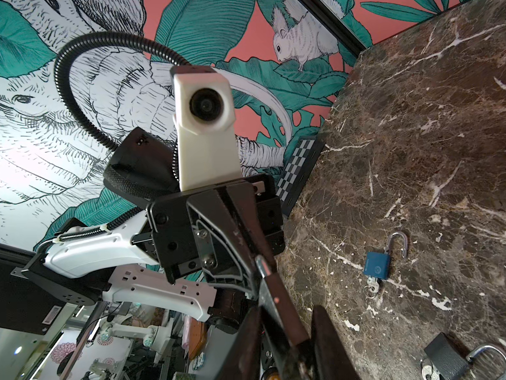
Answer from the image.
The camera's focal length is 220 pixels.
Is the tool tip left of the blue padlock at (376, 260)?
yes
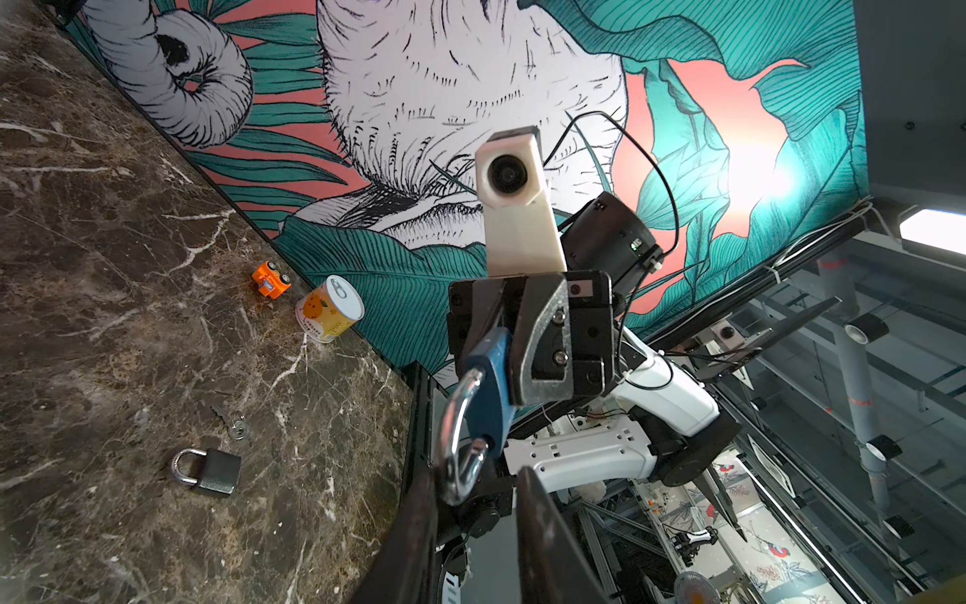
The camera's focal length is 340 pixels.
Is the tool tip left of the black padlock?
no
